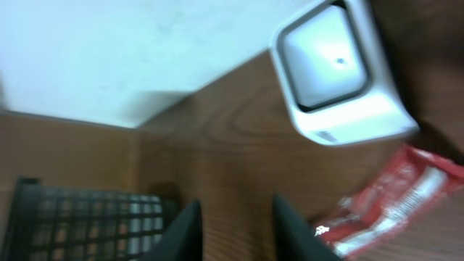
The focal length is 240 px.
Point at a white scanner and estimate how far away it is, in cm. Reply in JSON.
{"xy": [346, 109], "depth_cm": 19.0}
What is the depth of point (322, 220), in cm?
25.9
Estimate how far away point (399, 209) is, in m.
0.205
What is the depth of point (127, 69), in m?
0.443
